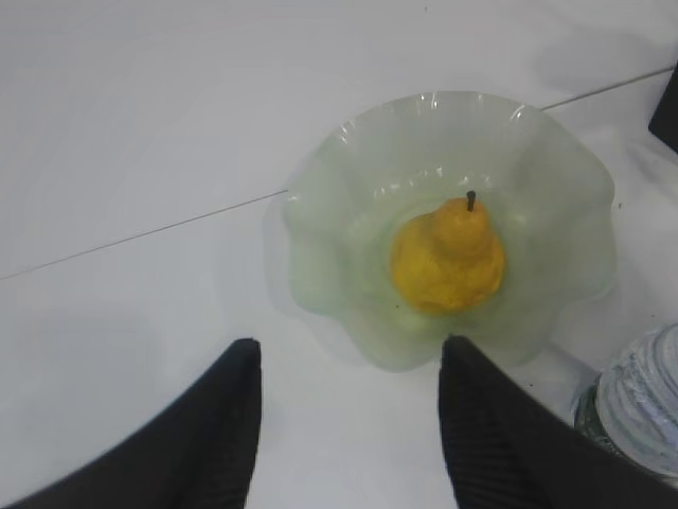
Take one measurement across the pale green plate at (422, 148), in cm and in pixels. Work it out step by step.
Actual size ~ 20.8 cm
Edges: (290, 240), (610, 218)
Apparent size = sqrt((610 - 290)**2 + (240 - 218)**2) = 321 px
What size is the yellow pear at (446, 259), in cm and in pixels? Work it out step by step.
Actual size ~ 7.1 cm
Edges: (396, 285), (496, 235)
Apparent size = sqrt((496 - 396)**2 + (285 - 235)**2) = 112 px
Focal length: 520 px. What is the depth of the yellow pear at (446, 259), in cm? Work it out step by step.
Distance from the camera = focal length * actual size / apparent size = 520 * 7.1 / 112 = 33.0 cm
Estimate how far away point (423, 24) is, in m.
0.53
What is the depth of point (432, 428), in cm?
33.0
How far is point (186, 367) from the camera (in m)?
0.38
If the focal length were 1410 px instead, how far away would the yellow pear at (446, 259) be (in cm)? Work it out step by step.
Distance from the camera = focal length * actual size / apparent size = 1410 * 7.1 / 112 = 89.4 cm
